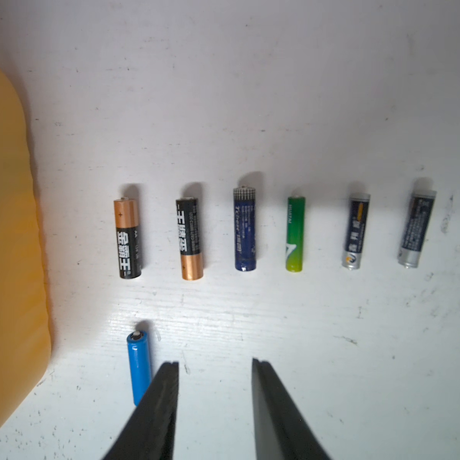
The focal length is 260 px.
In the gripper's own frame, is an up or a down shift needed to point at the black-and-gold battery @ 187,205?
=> up
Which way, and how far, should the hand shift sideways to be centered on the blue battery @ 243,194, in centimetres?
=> right by 1.8cm
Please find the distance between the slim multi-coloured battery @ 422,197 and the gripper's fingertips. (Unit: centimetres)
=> 14.3cm
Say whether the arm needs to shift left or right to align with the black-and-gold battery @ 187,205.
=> left
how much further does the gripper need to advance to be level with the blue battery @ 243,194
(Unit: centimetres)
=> 7.8cm
